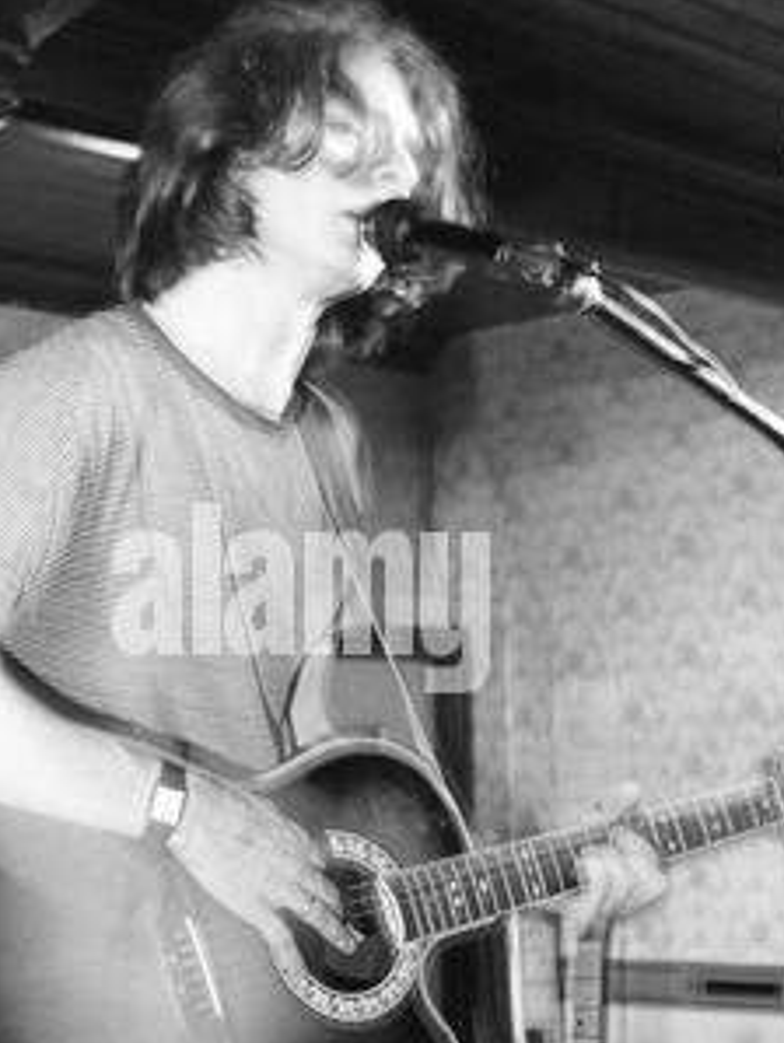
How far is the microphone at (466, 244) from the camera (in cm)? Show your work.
Edge pixels: (368, 229), (600, 273)
Real size across the line of sight ≈ 17.1 cm
Apparent size = √((600 - 368)² + (273 - 229)²) = 236 px
Focal length ≈ 1970 px
Distance = focal length · real size / apparent size = 1970 · 17.1 / 236 = 142.7 cm
